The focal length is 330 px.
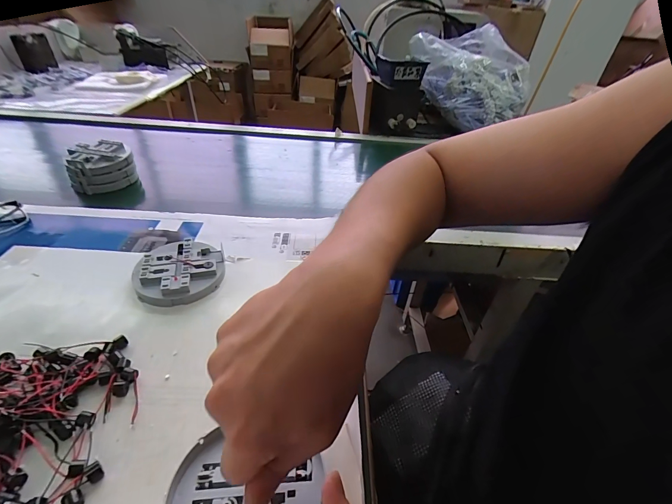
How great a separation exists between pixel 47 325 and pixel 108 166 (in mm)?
333

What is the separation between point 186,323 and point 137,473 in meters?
0.142

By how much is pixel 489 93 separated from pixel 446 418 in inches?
32.26

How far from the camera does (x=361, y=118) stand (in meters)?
1.781

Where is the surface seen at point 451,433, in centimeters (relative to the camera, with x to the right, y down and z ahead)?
(12.9, 20.3, 37.1)

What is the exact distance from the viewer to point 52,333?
0.337m

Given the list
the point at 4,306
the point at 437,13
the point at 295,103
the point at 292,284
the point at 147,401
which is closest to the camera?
the point at 292,284

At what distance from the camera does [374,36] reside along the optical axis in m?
1.160

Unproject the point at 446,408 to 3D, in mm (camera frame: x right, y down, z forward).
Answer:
(129, 183, 388)

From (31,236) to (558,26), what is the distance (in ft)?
8.939

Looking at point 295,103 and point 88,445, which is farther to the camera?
point 295,103

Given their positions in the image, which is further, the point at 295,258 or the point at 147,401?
the point at 295,258

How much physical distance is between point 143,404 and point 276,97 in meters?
2.383

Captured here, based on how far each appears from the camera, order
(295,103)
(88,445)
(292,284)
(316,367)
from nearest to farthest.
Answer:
(316,367) → (292,284) → (88,445) → (295,103)

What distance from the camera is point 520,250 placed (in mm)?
520

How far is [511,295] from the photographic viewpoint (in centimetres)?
60.2

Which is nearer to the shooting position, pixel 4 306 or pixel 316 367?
pixel 316 367

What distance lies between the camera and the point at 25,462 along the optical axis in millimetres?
248

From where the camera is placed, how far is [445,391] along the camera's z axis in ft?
1.320

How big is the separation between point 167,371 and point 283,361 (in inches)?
8.18

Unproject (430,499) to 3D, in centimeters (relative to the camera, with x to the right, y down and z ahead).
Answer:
(9.6, 25.1, 33.6)

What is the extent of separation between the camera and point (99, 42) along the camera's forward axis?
1317 mm

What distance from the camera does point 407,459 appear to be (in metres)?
0.363
